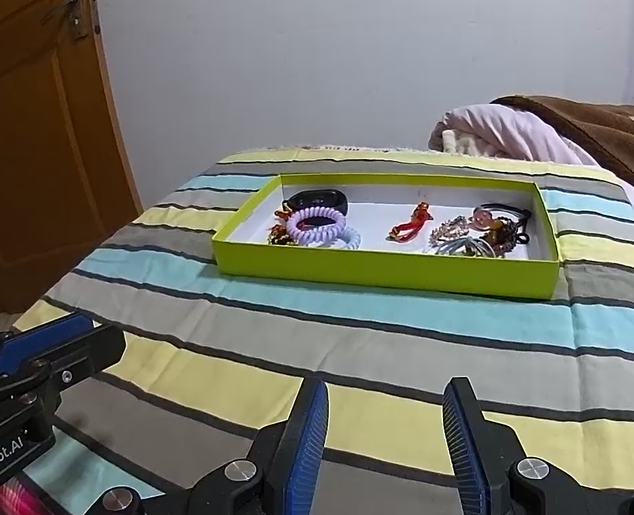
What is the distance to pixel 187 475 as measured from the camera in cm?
19.8

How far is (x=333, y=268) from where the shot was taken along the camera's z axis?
319 mm

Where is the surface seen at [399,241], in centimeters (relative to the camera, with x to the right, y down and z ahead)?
(7.3, -1.4, 36.4)

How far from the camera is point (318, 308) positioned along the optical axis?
0.31 meters

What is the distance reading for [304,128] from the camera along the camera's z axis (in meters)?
1.44

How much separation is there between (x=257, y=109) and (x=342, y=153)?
0.91m

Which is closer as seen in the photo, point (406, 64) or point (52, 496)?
point (52, 496)

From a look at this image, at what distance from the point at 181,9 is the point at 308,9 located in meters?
0.43

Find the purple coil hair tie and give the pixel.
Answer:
(318, 225)

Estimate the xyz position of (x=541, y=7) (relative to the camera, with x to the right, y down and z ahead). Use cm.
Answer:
(80.7, -99.0, 122.6)

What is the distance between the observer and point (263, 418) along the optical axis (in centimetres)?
22.8

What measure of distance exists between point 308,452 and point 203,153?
4.853ft

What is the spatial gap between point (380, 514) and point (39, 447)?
0.487 feet

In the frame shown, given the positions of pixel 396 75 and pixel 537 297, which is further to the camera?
pixel 396 75

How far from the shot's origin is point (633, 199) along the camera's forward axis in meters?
0.45

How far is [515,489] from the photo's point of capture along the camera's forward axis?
2.62 inches

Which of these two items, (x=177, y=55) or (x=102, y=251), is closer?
(x=102, y=251)

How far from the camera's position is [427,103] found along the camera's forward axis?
1.42 metres

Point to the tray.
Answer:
[386, 275]
